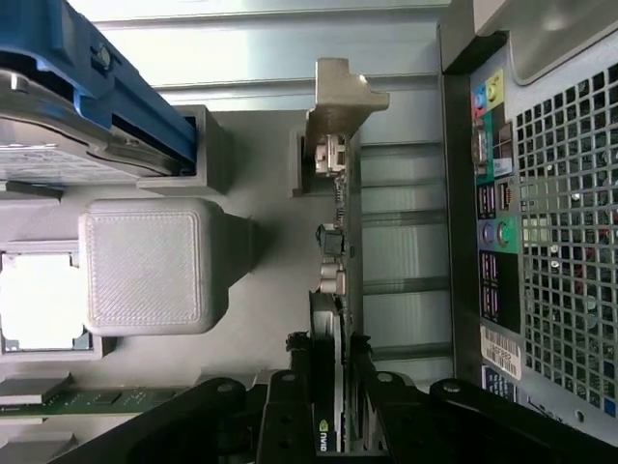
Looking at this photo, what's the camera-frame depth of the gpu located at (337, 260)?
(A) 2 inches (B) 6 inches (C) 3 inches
B
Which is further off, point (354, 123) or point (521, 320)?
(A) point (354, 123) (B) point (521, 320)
B
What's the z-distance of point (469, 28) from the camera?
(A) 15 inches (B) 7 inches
B
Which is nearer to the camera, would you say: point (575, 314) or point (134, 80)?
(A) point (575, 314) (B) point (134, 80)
B
